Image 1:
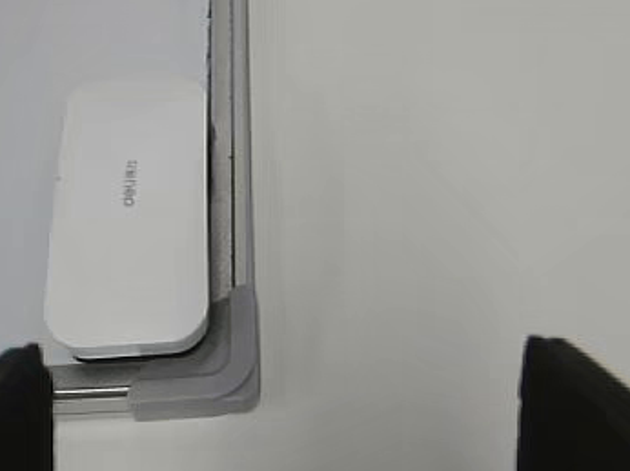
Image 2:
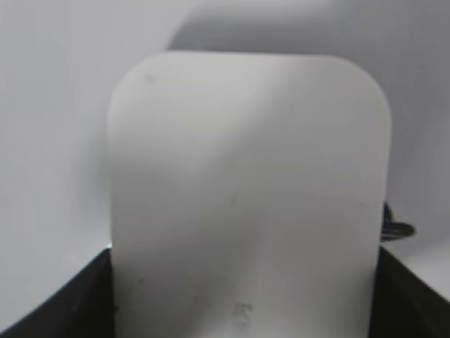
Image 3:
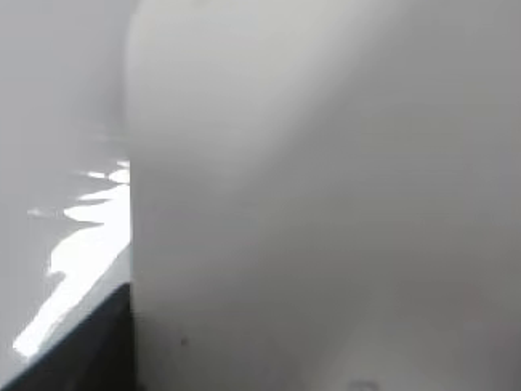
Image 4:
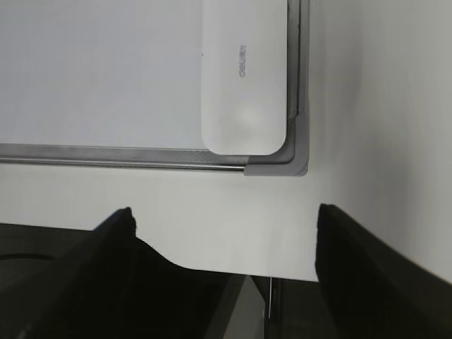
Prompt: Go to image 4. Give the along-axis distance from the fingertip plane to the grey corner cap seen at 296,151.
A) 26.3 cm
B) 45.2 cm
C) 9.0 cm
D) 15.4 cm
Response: D)

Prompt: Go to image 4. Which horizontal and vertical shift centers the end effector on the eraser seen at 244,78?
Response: 1.9 cm right, 1.6 cm up

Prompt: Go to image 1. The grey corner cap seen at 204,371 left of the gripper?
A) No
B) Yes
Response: B)

